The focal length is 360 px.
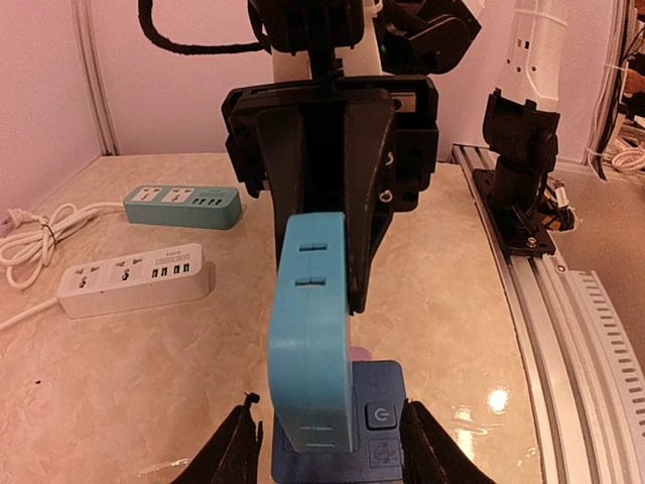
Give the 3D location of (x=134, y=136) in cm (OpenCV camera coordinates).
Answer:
(-42.3, -23.7, 69.7)

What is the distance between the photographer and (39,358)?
251 millimetres

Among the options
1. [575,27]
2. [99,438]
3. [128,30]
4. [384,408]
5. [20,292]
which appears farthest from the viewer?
[128,30]

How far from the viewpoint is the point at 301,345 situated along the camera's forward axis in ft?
0.226

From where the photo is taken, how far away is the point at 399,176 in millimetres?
167

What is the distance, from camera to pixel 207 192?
422 mm

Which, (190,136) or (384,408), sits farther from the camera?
(190,136)

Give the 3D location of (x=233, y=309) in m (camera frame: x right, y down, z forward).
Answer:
(-0.081, 0.059, 0.310)

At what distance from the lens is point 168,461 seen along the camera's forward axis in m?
0.195

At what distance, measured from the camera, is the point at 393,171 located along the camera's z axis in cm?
15.6

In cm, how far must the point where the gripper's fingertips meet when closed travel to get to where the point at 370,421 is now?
5.0

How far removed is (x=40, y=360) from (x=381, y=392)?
0.314m

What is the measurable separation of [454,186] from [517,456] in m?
0.381

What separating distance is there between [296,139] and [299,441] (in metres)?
0.101

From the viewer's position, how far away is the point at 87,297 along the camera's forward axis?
286mm

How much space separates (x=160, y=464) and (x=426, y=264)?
29.9cm

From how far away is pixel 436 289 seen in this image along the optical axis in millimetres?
324

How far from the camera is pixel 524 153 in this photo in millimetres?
348

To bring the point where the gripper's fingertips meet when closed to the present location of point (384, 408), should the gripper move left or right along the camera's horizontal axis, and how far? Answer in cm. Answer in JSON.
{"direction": "right", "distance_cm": 2.5}

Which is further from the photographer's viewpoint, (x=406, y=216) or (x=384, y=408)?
(x=406, y=216)

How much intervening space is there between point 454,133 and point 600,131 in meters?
0.296

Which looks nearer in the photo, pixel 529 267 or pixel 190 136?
pixel 529 267

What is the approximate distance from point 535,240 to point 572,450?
23.8 centimetres

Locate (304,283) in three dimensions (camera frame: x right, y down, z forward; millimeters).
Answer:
(-4, 9, 82)

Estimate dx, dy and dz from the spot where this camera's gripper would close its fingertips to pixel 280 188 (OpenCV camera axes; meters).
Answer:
(-0.016, -0.069, 0.027)

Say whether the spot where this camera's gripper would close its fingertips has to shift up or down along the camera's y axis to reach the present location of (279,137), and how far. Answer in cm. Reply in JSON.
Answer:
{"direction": "up", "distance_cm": 9.0}

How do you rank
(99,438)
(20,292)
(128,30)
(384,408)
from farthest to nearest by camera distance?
(128,30) > (20,292) > (99,438) > (384,408)
